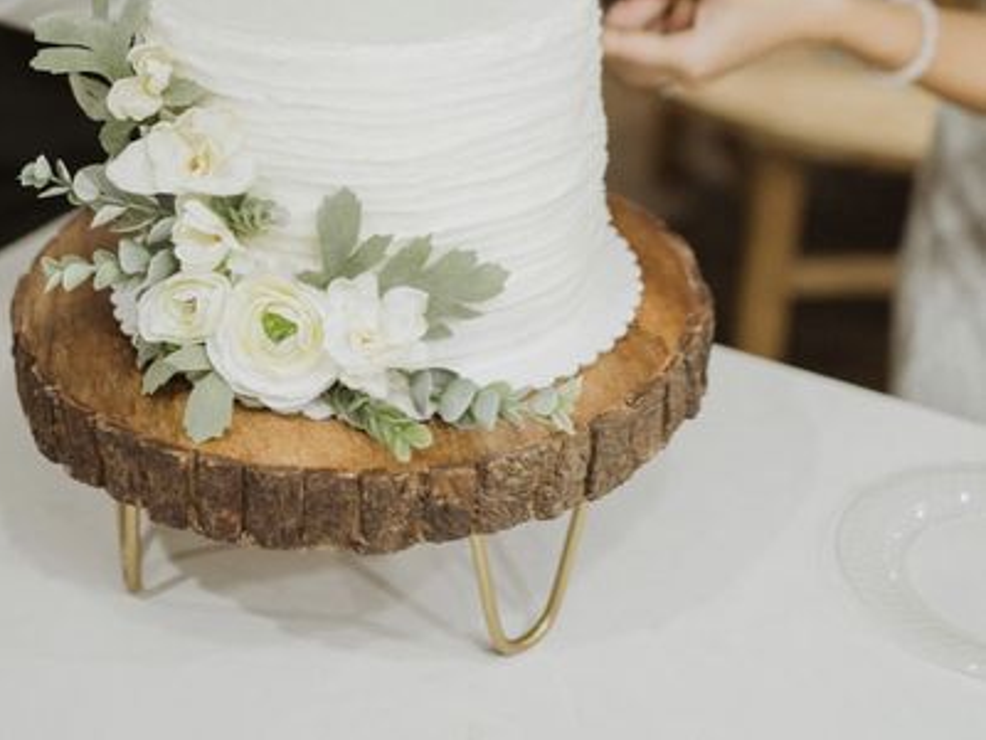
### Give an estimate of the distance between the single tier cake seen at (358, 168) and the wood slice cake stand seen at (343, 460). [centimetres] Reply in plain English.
In the real scene, the single tier cake seen at (358, 168) and the wood slice cake stand seen at (343, 460) are separated by 13.1 centimetres, point to point.

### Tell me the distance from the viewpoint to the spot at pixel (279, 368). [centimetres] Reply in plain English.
In camera coordinates, the spot at pixel (279, 368) has a depth of 114.5 centimetres.

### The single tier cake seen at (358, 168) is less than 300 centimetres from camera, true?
Yes.

